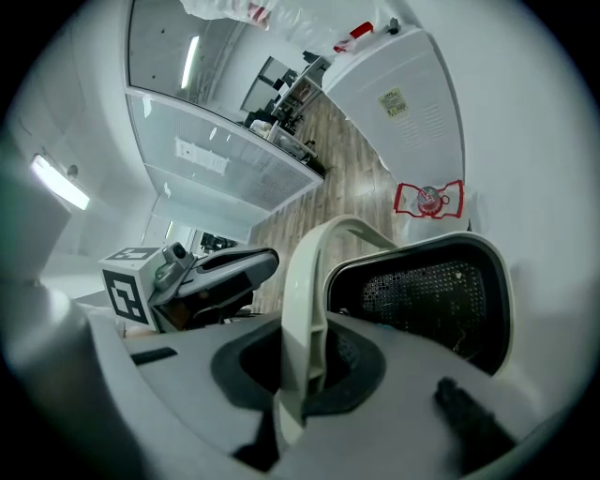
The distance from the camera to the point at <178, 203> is 2.6 m.
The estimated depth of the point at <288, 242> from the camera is 1.9 m.
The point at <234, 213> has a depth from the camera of 2.9 m.
